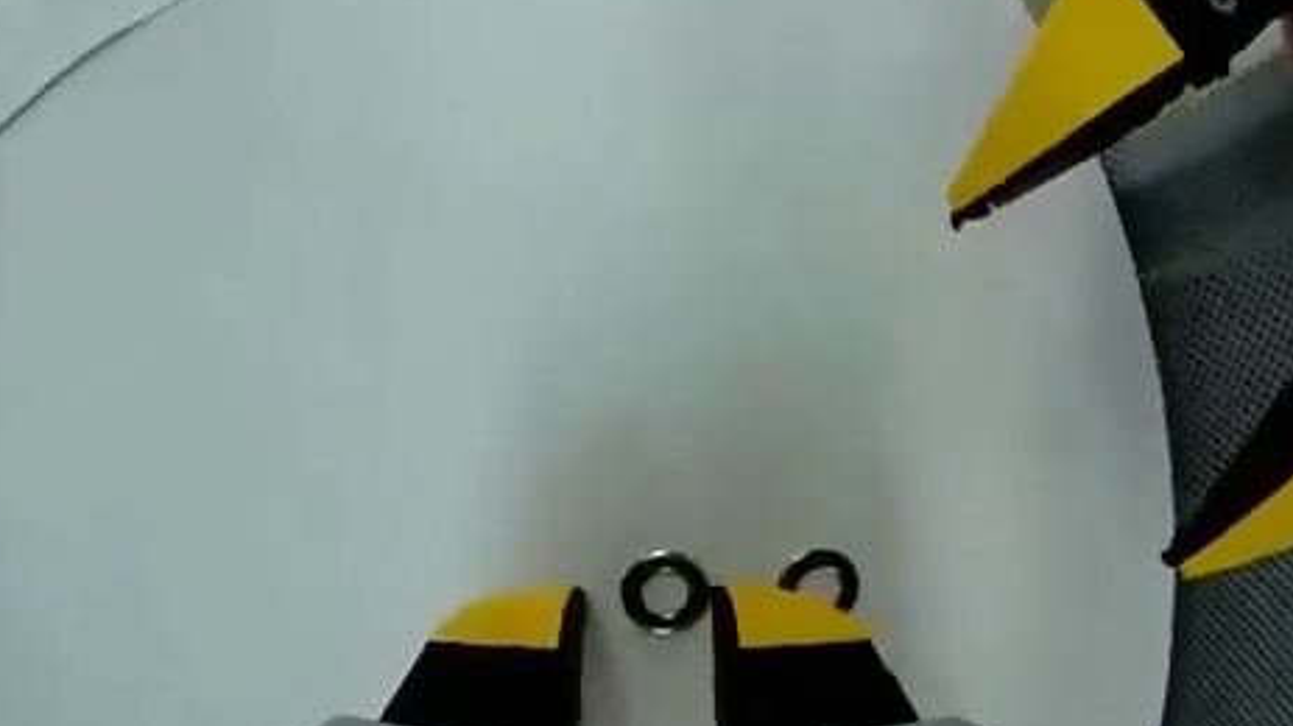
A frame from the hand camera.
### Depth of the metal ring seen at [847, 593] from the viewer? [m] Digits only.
0.122

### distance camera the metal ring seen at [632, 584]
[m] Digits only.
0.124

